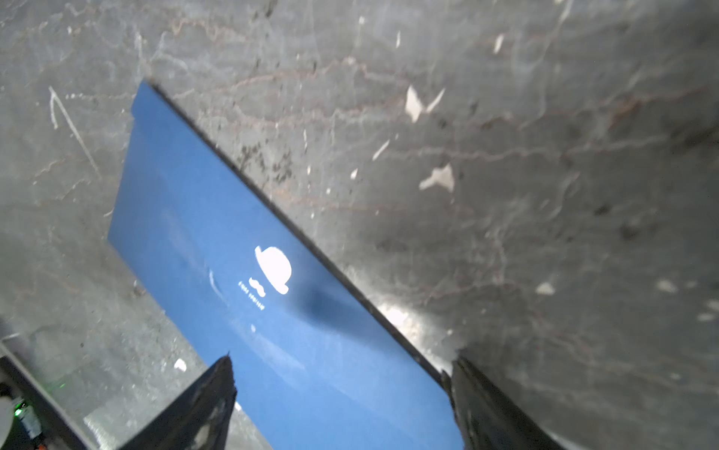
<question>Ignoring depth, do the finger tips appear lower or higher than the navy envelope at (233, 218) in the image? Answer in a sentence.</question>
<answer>The finger tips are lower in the image.</answer>
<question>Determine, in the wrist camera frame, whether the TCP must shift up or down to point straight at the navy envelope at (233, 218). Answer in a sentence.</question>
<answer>It has to go up to point at the navy envelope at (233, 218).</answer>
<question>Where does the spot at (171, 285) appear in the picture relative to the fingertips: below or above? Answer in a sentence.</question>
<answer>In the picture, the spot at (171, 285) is above the fingertips.</answer>
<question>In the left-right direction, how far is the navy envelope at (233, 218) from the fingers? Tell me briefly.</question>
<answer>2.1 inches to the left, more or less.</answer>
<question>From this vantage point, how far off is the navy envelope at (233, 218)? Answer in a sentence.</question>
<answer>The navy envelope at (233, 218) sits about 4.9 inches away.</answer>
